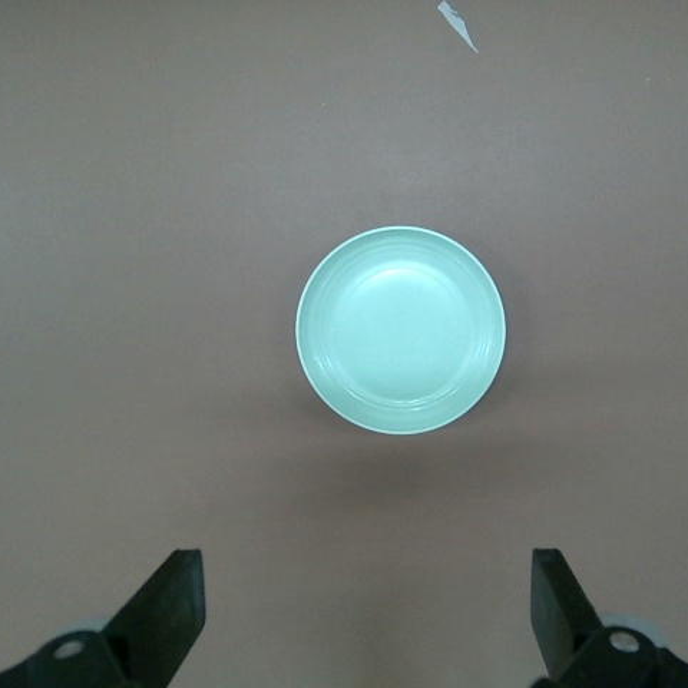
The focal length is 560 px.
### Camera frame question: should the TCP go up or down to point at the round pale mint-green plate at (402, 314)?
up

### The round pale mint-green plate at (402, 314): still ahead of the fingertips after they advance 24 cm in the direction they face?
yes

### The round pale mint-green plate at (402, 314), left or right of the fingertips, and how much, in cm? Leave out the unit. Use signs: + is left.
-0.7

